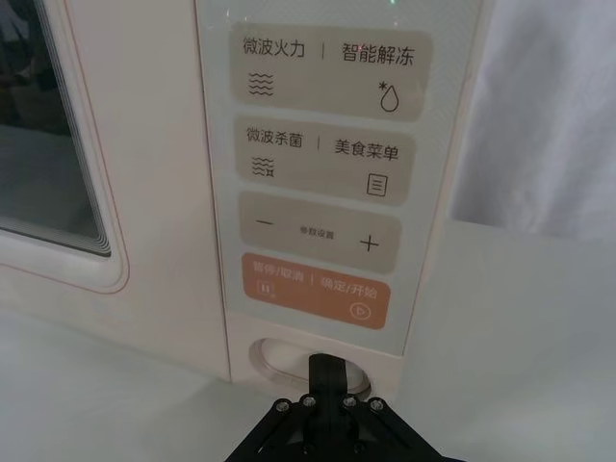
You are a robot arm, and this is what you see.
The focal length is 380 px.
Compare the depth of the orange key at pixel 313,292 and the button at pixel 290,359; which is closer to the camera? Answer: the orange key
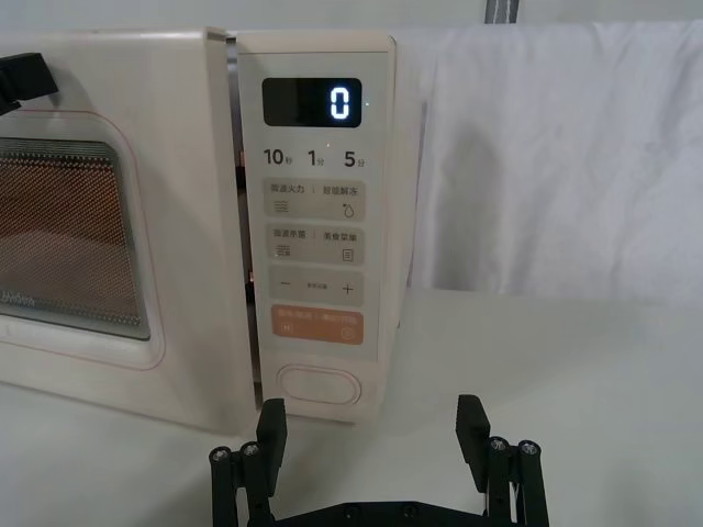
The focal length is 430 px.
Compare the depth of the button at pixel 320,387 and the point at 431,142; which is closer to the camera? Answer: the button at pixel 320,387
